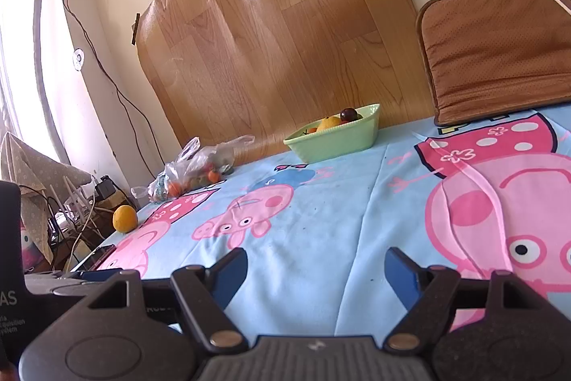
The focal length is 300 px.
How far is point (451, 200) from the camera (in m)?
0.248
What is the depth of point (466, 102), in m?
0.494
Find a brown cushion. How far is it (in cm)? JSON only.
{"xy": [504, 49], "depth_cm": 44.3}
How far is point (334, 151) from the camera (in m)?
0.490
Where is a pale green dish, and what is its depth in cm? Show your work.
Pixel: (358, 135)
Edge pixels: (291, 149), (378, 123)
Apparent size = √((378 - 291)² + (149 - 123)²) = 91 px
Actual size ≈ 15.1 cm
Depth = focal length × actual size / apparent size = 300 × 15.1 / 91 = 49.8 cm
